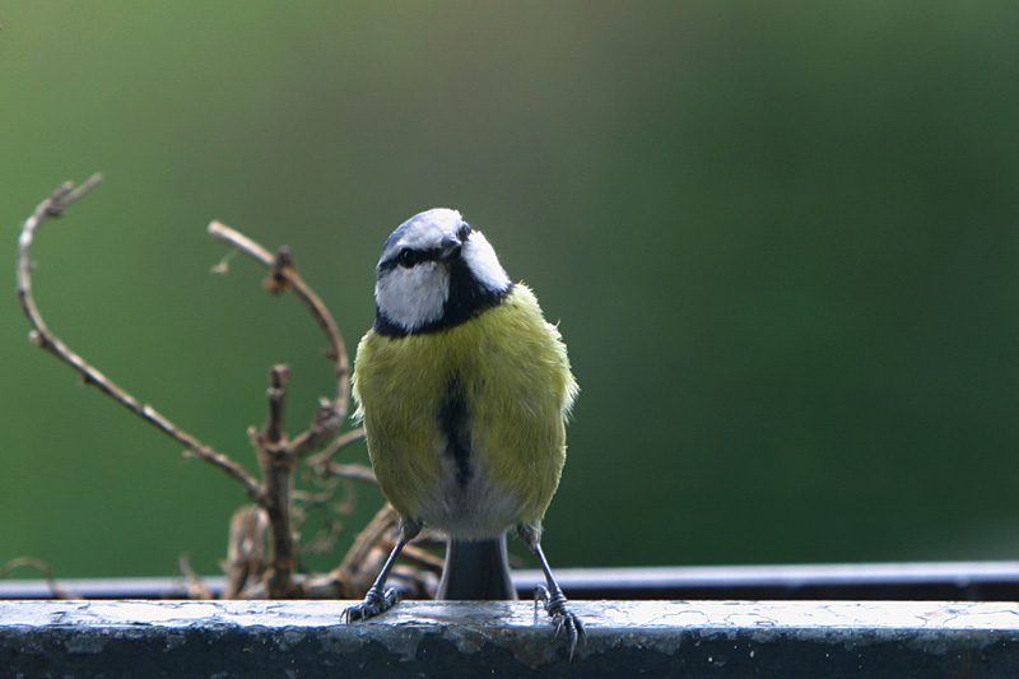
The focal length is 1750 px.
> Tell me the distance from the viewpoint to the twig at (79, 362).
35.2 centimetres
